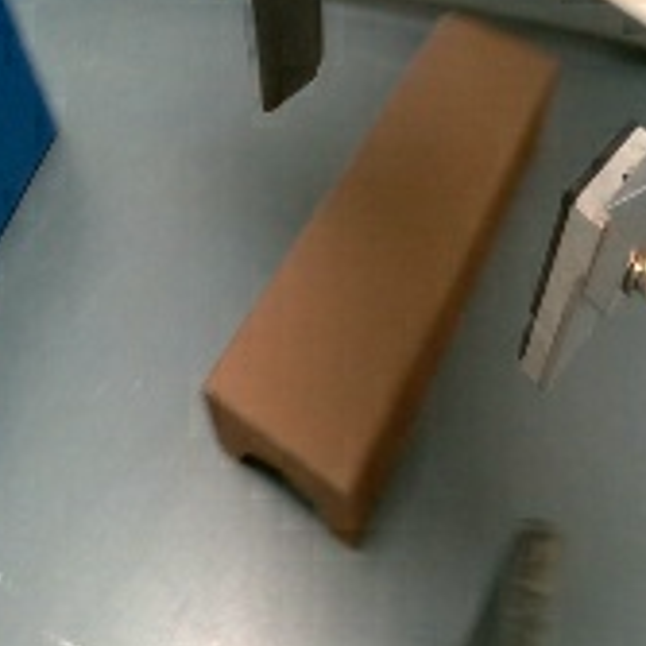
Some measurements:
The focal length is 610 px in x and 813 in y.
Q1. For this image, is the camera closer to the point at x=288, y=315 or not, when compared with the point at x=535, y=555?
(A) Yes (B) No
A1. B

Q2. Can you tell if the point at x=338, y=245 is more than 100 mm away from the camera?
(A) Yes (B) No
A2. A

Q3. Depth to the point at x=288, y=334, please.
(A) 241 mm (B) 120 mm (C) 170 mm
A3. C

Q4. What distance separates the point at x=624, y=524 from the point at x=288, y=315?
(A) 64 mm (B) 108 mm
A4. B

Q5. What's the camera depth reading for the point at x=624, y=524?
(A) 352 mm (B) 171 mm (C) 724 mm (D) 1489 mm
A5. B

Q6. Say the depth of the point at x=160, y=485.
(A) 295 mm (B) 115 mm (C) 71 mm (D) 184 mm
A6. D

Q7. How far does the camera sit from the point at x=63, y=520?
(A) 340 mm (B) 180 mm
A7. B

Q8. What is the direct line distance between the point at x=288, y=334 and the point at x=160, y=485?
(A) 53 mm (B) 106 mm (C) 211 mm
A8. A

